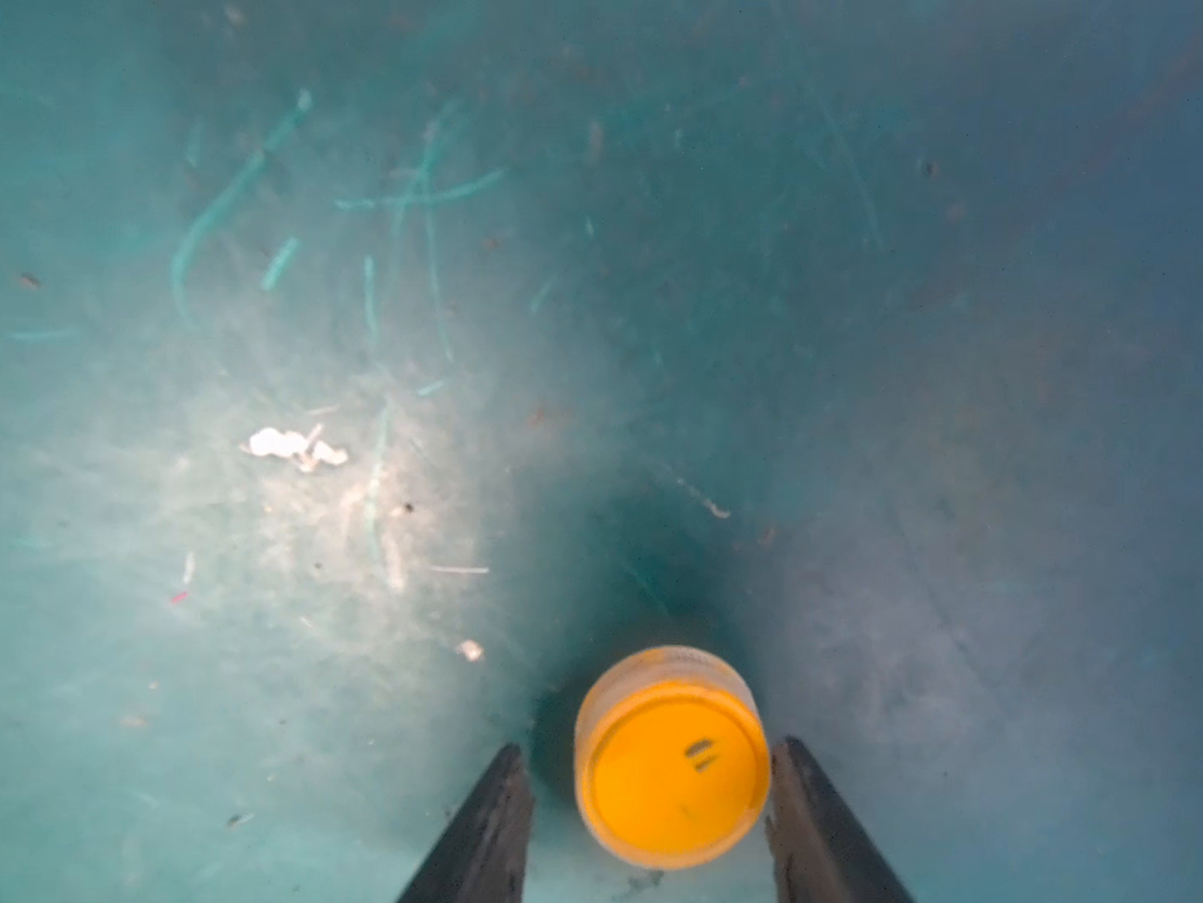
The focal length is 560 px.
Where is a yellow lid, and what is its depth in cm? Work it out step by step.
Location: (673, 753)
Edges: (576, 765), (768, 750)
Size in the image = sqrt((768 - 576)^2 + (765 - 750)^2) = 193 px
Actual size ≈ 3.1 cm
Distance = focal length * actual size / size in the image = 560 * 3.1 / 193 = 9.0 cm
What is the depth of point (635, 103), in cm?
8.5
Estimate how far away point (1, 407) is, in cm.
8.5
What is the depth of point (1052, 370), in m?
0.099
